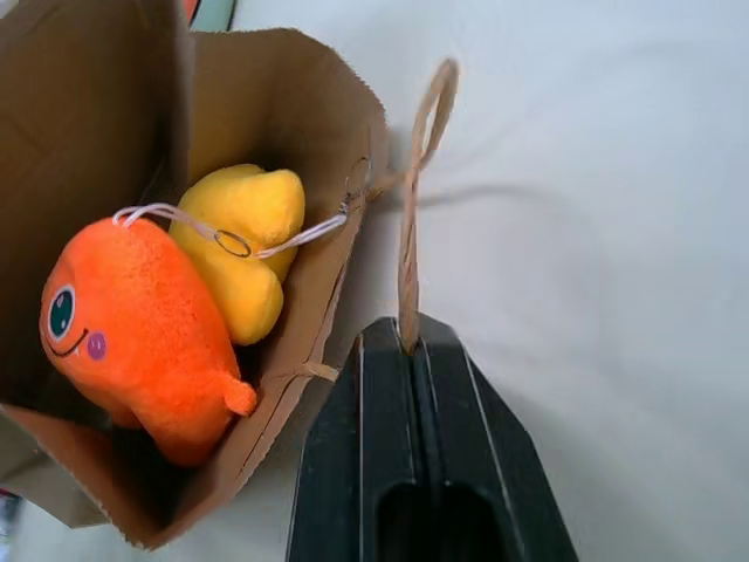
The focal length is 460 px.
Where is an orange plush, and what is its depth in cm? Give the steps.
Location: (135, 334)
Edge pixels: (62, 251), (231, 420)
Apparent size = sqrt((231 - 62)^2 + (420 - 251)^2) = 239 px
True size ≈ 8.8 cm
Distance from the camera = focal length * true size / apparent size = 460 * 8.8 / 239 = 16.9 cm
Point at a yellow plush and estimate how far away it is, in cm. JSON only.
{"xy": [247, 251], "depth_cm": 18.9}
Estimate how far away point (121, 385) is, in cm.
15.7
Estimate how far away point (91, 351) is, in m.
0.158
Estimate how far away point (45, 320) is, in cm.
17.1
